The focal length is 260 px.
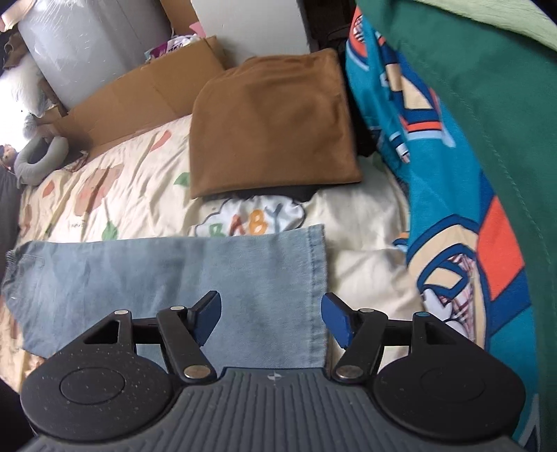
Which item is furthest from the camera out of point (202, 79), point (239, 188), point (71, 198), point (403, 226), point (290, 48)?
point (71, 198)

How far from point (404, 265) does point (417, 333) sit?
226 millimetres

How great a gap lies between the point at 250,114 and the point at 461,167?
321 millimetres

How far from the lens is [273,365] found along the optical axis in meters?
0.266

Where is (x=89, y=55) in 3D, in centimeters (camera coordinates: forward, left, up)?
(54.3, 64.3, 62.3)

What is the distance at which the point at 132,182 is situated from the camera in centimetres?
56.7

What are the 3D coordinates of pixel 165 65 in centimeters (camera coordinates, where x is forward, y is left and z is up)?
(53.0, 29.5, 45.5)

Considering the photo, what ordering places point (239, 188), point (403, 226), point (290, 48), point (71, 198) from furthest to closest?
point (71, 198), point (290, 48), point (239, 188), point (403, 226)

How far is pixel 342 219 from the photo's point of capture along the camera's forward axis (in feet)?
1.117

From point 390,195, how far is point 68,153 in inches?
46.30

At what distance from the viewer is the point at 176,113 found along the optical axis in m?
0.678

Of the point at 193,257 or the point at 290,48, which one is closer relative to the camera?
the point at 193,257

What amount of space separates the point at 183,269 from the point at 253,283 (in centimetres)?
11.5

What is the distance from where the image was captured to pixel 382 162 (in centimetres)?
38.7

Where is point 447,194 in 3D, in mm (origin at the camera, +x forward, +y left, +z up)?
(200, -155, 40)

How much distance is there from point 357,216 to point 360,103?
0.187 meters

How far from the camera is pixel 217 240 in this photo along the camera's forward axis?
1.213ft

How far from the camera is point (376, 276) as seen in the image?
27.5cm

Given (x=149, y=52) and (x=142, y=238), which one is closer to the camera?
(x=142, y=238)

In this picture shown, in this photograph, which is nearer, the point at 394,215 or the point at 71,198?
the point at 394,215

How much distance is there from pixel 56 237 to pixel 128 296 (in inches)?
19.44

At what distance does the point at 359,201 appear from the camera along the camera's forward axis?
1.147 feet

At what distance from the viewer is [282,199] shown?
37.9cm
